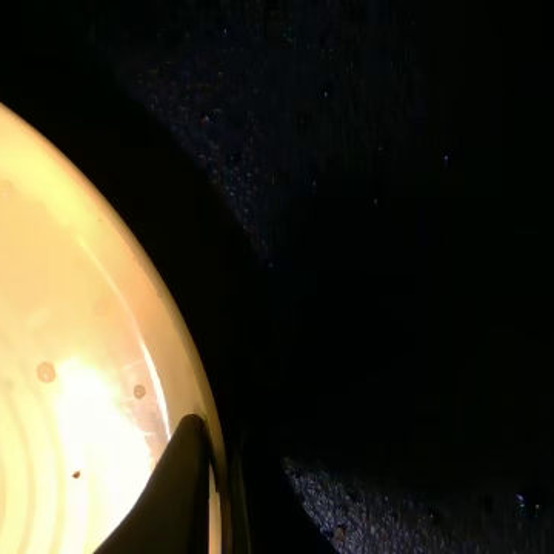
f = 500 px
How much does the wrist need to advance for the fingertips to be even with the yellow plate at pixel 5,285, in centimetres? About 2.2 cm.
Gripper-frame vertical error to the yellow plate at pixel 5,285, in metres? The up/down offset of the yellow plate at pixel 5,285 from the tool axis, in the tool frame, is 0.026 m up.
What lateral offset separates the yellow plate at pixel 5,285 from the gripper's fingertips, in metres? 0.044 m to the left to line up with the yellow plate at pixel 5,285.
